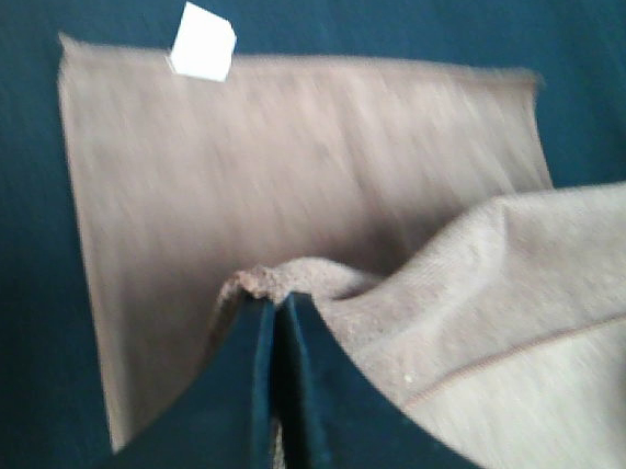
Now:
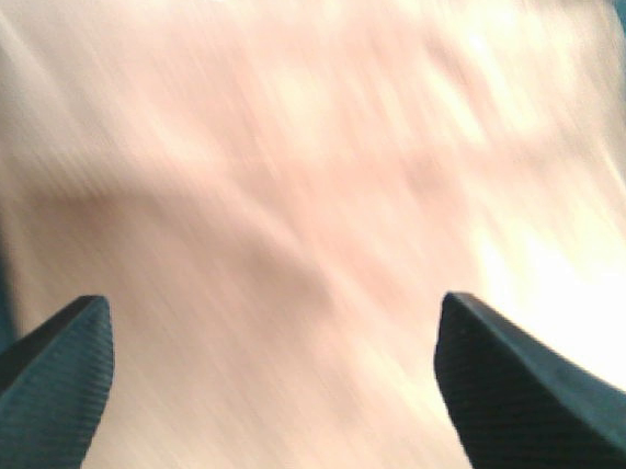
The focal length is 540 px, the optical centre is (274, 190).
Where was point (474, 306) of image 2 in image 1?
on the gripper
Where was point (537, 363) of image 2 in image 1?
on the gripper
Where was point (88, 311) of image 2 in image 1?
on the gripper
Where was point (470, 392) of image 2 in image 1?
on the gripper
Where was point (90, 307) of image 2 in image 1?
on the gripper
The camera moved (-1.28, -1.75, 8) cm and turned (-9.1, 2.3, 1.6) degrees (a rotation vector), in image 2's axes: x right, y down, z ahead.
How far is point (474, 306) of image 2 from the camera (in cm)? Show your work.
In image 1: it moves with the camera, so can't triangulate
Depth ≈ 10.9 cm
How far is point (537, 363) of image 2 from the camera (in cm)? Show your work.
In image 1: it moves with the camera, so can't triangulate
Depth ≈ 8.8 cm
